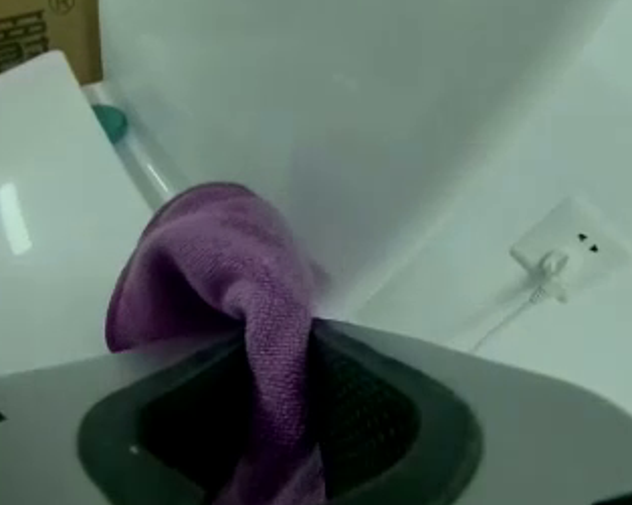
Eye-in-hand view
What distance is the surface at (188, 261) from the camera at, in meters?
0.101 m
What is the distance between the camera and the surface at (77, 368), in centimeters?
6.7 cm
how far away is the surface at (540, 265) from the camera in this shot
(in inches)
10.6 in
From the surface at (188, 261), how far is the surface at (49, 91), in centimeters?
24.8 cm
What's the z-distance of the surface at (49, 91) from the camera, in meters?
0.184 m
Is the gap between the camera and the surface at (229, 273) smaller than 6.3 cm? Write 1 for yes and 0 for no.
0
